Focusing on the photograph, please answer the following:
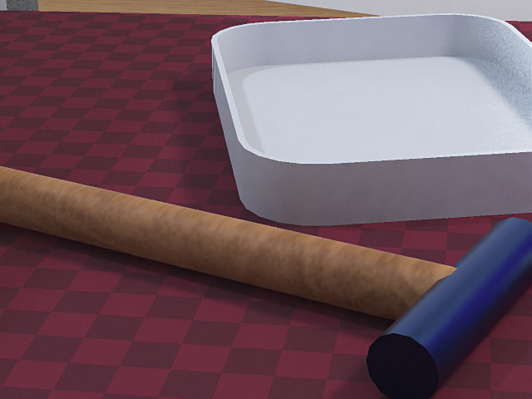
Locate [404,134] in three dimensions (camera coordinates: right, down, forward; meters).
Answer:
(0.073, -0.034, 0.677)

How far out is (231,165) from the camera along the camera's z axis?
0.648m

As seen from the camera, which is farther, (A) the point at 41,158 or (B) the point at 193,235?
(A) the point at 41,158

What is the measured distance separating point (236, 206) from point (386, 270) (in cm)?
13.5

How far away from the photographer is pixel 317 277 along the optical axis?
1.613ft

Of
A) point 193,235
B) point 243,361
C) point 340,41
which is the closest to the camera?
point 243,361

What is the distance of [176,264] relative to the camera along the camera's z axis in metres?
0.532

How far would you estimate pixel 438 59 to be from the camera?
0.802 meters

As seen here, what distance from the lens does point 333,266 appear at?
0.489m

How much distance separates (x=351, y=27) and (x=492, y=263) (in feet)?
1.129

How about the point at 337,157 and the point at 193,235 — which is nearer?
the point at 193,235

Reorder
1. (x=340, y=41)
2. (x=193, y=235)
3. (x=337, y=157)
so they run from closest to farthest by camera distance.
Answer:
(x=193, y=235) → (x=337, y=157) → (x=340, y=41)

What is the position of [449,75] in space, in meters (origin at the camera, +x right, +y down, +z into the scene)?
(0.110, -0.075, 0.771)

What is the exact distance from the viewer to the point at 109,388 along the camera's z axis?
45.0cm

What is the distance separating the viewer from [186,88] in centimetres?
76.8

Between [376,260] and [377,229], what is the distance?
88 mm

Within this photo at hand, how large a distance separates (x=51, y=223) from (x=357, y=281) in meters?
0.148

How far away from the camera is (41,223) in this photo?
0.560 metres

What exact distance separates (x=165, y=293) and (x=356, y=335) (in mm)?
83

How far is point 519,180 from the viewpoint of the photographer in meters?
0.578

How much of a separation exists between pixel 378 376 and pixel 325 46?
0.392 meters

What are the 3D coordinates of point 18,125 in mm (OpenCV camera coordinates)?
(-137, -41, 711)

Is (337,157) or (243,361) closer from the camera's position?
(243,361)
